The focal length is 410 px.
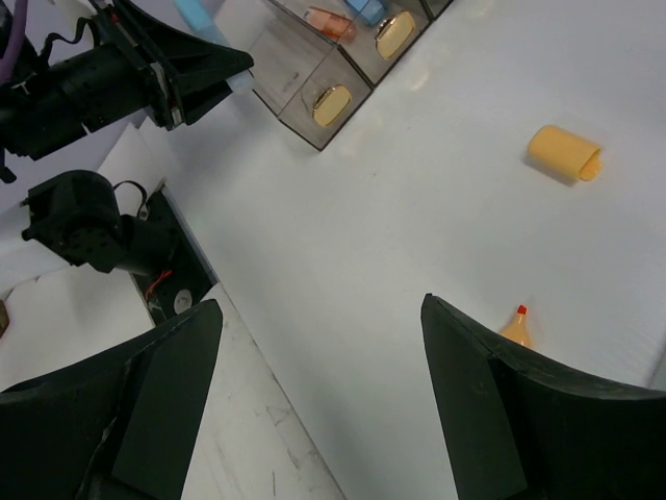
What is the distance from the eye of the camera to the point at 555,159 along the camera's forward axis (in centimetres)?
26.4

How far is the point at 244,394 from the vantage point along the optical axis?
37.5 cm

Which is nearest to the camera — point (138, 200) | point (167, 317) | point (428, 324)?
point (428, 324)

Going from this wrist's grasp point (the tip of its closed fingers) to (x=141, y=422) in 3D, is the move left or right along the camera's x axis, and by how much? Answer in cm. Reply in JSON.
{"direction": "left", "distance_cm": 3.6}

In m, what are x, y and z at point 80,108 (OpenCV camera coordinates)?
(-0.201, -0.114, 0.321)

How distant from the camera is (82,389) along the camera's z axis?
71 millimetres

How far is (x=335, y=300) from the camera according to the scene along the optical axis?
34.8 centimetres

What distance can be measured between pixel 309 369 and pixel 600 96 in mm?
293

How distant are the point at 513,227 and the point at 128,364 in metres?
0.260

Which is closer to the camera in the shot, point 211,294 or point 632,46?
point 632,46

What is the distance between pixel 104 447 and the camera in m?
0.074

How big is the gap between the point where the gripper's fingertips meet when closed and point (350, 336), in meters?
0.189

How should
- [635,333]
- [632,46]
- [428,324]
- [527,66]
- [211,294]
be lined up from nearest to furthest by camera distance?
1. [428,324]
2. [635,333]
3. [632,46]
4. [527,66]
5. [211,294]

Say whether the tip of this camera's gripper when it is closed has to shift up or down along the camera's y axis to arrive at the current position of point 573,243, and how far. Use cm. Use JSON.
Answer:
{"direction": "up", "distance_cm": 2.5}

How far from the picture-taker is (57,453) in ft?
0.202

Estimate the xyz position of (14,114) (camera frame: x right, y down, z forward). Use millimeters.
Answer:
(-237, -103, 301)

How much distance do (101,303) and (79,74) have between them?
1.150 ft

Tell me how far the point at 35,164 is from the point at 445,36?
2.060 feet

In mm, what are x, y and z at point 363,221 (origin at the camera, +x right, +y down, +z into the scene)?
(25, -27, 355)

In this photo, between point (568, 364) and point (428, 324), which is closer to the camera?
point (428, 324)

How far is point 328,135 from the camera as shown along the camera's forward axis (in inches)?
15.54

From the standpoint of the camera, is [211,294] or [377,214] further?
[211,294]

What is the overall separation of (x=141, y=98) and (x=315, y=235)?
0.618 ft

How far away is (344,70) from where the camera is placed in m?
0.357

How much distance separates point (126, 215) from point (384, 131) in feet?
0.952

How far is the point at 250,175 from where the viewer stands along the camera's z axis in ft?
1.507

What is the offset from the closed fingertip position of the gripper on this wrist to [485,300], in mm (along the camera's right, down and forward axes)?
(108, 13, 130)
